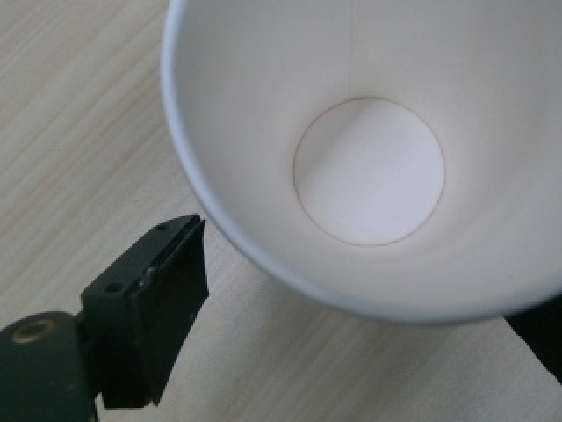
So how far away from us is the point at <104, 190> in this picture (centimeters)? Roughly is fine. 16 centimeters.
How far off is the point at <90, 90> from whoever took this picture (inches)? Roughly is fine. 6 inches.
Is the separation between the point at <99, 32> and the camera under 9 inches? Yes.
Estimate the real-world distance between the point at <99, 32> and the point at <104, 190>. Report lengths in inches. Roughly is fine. 3 inches.
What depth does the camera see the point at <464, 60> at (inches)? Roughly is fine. 4 inches.
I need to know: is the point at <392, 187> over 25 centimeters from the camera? No.
